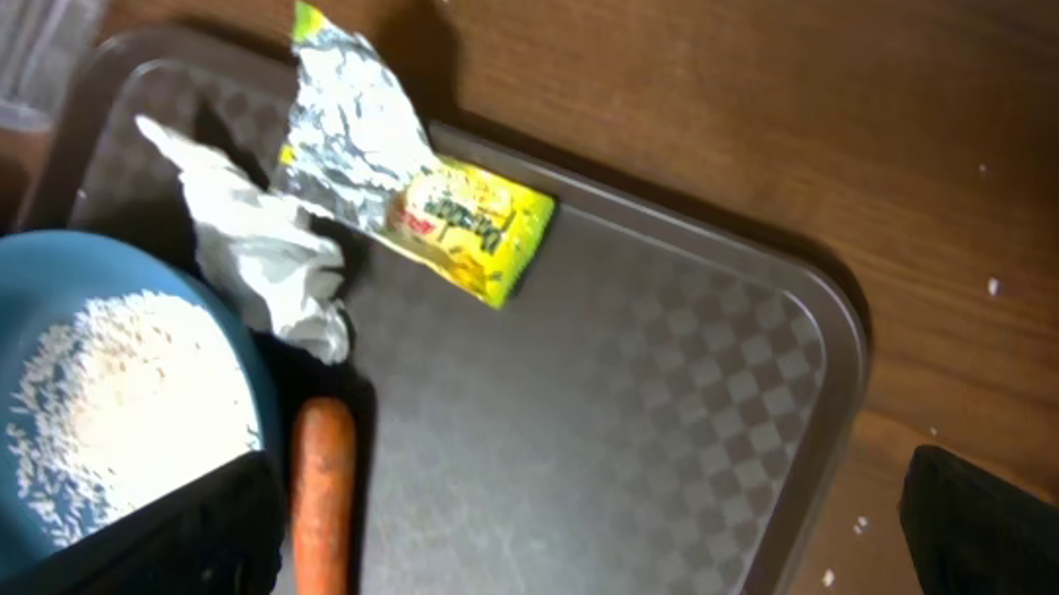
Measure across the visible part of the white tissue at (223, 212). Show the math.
Physical size: about 14.7 cm
Edges: (136, 121), (349, 344)
Size in pixels = sqrt((349 - 136)^2 + (344 - 121)^2) = 308 px
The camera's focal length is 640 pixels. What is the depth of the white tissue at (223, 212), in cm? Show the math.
Distance = focal length * physical size / size in pixels = 640 * 14.7 / 308 = 30.5 cm
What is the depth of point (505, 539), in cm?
30.0
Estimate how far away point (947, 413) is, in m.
0.28
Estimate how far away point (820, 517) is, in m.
0.29
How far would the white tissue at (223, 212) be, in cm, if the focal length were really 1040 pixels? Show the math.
Distance = focal length * physical size / size in pixels = 1040 * 14.7 / 308 = 49.6 cm
